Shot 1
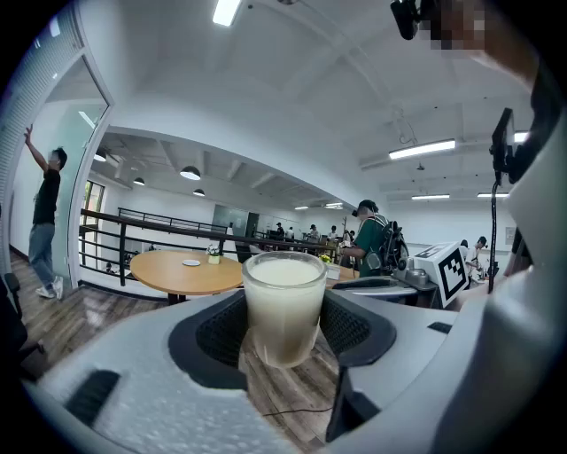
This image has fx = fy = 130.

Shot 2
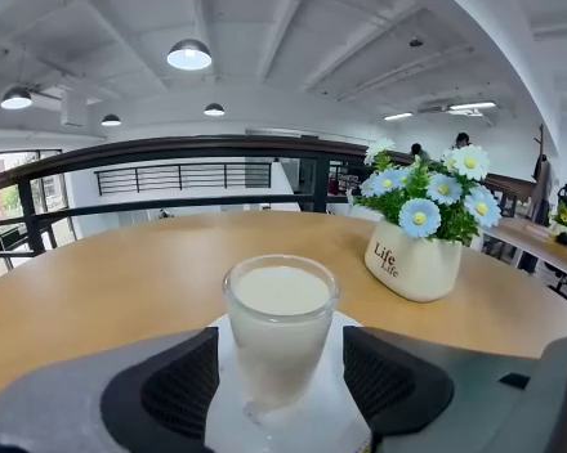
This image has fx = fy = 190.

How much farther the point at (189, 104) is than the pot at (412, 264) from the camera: 5.09 meters.
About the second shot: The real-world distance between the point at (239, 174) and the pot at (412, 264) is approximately 7.02 meters.
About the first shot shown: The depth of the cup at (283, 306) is 0.07 meters.
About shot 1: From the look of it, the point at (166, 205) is 5.73 meters from the camera.
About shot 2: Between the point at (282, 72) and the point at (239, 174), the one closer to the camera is the point at (282, 72).
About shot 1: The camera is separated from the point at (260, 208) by 8.14 meters.
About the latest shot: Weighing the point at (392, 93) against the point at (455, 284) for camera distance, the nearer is the point at (455, 284).
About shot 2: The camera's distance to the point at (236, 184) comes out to 6.86 meters.
